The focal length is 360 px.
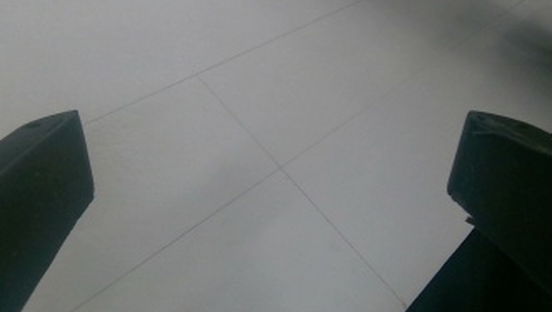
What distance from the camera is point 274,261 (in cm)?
20.3

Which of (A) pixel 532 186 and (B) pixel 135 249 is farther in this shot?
(B) pixel 135 249

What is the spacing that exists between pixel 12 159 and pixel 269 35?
0.864ft

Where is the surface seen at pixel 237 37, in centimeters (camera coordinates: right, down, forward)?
(-3.1, -9.5, 29.0)

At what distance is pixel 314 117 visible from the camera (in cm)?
26.6

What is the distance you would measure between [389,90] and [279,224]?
154 millimetres

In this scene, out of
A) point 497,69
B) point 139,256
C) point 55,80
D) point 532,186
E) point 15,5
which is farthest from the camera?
point 497,69

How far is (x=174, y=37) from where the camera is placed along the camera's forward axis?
0.272m

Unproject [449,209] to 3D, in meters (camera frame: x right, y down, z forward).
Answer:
(0.116, 0.036, 0.253)

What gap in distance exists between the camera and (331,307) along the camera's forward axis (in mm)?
198

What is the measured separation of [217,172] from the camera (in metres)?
0.222

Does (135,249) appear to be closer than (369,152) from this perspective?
Yes

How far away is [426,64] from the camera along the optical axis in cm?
33.0

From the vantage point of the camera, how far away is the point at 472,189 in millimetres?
82

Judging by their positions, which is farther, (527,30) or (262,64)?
(527,30)

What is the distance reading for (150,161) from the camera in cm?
21.5

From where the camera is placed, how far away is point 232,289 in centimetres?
18.9

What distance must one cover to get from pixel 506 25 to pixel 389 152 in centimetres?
24.6

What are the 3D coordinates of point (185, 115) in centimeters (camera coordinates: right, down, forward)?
(-6.0, -2.7, 23.8)

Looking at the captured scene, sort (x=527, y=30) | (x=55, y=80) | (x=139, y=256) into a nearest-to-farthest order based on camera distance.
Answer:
(x=139, y=256) < (x=55, y=80) < (x=527, y=30)

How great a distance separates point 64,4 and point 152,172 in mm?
162

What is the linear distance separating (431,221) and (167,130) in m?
0.181

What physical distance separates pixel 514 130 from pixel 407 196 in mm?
183
